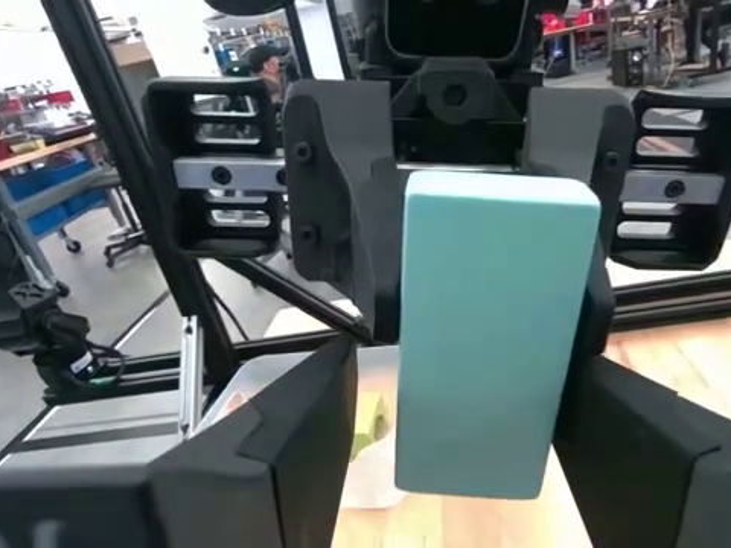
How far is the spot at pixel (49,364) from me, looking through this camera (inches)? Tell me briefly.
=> Roughly 27.5 inches from the viewpoint.
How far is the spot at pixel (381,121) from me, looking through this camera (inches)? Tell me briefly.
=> Roughly 5.0 inches from the viewpoint.
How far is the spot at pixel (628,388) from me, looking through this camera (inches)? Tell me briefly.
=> Roughly 2.9 inches from the viewpoint.
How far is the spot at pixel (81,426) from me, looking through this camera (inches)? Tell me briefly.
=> Roughly 87.3 inches from the viewpoint.
